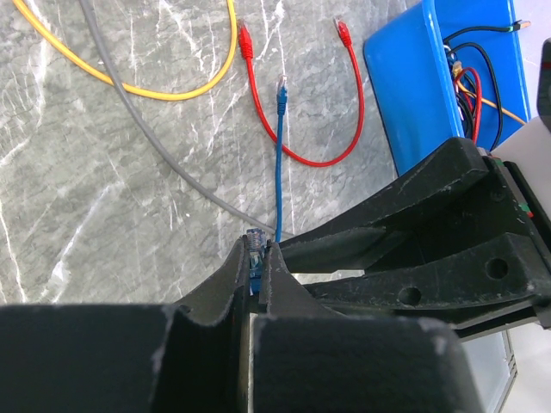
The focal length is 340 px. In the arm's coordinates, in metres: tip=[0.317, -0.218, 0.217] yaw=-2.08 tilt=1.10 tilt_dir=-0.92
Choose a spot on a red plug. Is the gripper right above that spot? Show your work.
Red plug: pixel (245, 42)
Where the gripper would land: (132, 239)
Error right in the image ≈ 0.108 m
Error up in the image ≈ 0.221 m
Image right, in the arm's axes = (cos(yaw), sin(yaw)) = (cos(-2.08), sin(-2.08)) = (-0.487, -0.873)
Image up, in the arm's axes = (-sin(yaw), cos(yaw)) = (0.873, -0.487)
Move = error right × image right + error up × image up = 0.108 × (-0.487, -0.873) + 0.221 × (0.873, -0.487) = (0.140, -0.202) m
Target = tip + move = (0.317, -0.218) + (0.140, -0.202) = (0.457, -0.420) m
Distance to move = √(0.140² + (-0.202)²) = 0.246 m
Lined up (within 0.02 m)? 0.246 ≥ 0.02, so no
